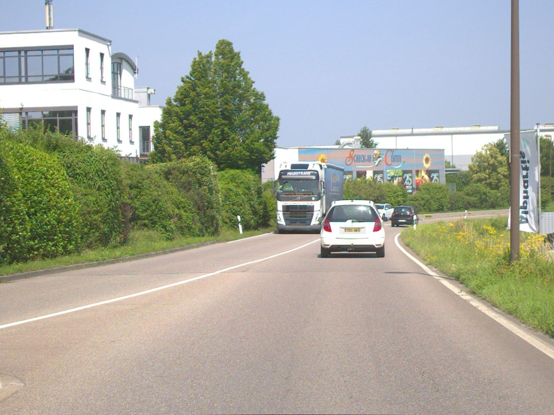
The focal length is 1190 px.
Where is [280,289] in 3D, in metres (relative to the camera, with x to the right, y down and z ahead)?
(0.06, 1.39, 20.08)

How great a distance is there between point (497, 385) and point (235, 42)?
61.0 meters

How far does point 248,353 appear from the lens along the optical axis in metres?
11.3

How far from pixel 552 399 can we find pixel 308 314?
6801mm

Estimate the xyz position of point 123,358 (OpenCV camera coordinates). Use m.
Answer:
(-1.41, 1.37, 10.90)

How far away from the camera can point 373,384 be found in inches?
378

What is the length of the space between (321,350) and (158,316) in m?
4.31

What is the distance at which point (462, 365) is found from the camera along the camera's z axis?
1069cm

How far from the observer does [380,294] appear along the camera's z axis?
1882 centimetres

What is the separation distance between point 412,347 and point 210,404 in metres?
3.80

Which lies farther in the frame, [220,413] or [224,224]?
[224,224]

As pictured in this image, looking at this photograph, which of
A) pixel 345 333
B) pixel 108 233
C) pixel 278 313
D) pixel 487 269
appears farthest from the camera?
pixel 108 233

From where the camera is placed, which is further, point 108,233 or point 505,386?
point 108,233

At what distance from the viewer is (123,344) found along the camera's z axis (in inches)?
472

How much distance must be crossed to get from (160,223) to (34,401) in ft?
113

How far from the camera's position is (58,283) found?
76.3ft

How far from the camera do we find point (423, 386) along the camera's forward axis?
31.0 ft

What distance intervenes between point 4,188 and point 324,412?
18.2 m

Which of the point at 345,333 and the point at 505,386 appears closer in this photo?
the point at 505,386

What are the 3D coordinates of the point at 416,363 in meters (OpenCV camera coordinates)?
(1.26, 1.41, 10.77)

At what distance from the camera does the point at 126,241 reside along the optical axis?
118ft

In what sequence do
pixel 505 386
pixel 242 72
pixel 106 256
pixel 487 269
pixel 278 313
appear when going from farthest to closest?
1. pixel 242 72
2. pixel 106 256
3. pixel 487 269
4. pixel 278 313
5. pixel 505 386

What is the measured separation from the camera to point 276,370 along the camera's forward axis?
1033 centimetres
